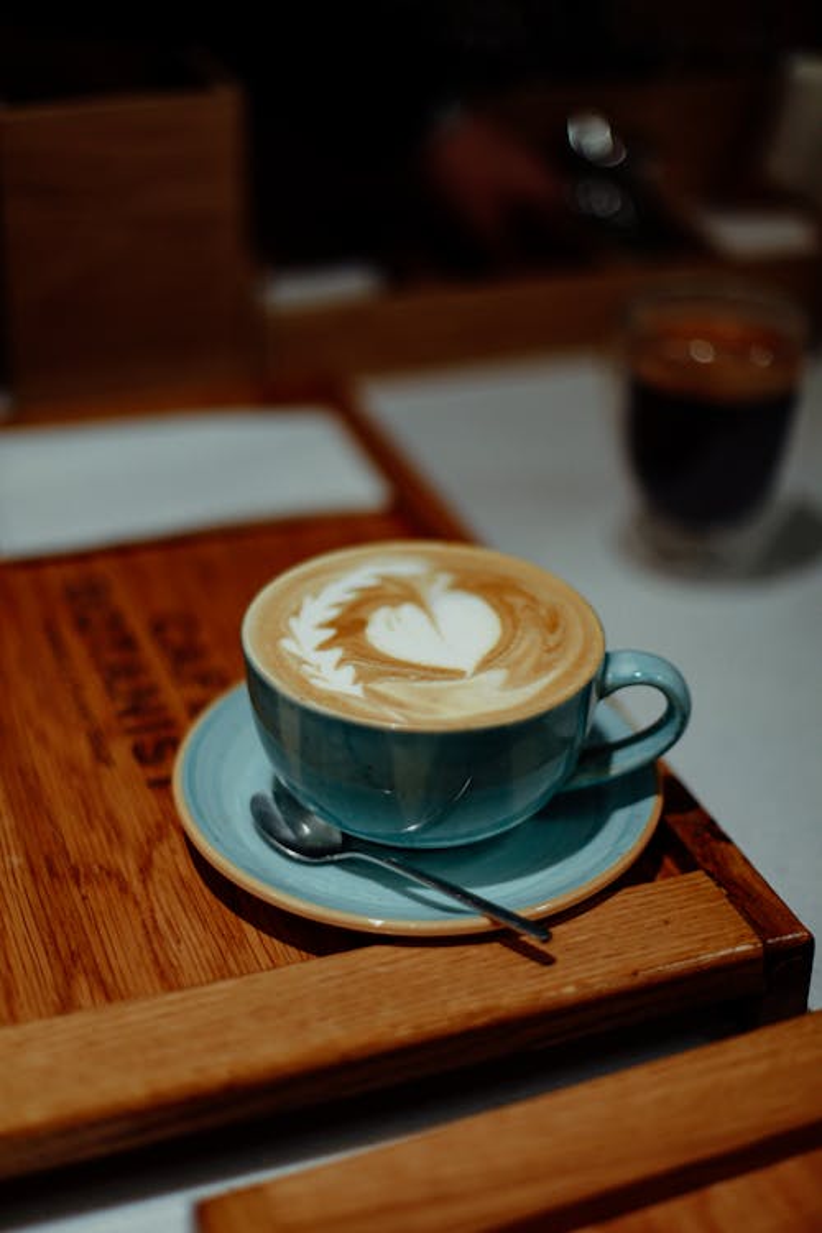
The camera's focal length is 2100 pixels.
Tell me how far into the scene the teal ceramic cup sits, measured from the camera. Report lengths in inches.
~23.2 inches
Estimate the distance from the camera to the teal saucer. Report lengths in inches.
~23.9 inches
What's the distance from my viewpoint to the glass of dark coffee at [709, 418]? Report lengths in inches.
~33.4 inches
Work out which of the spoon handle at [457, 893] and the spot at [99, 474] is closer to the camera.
the spoon handle at [457, 893]
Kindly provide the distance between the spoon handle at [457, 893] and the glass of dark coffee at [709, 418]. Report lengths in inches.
~12.4 inches
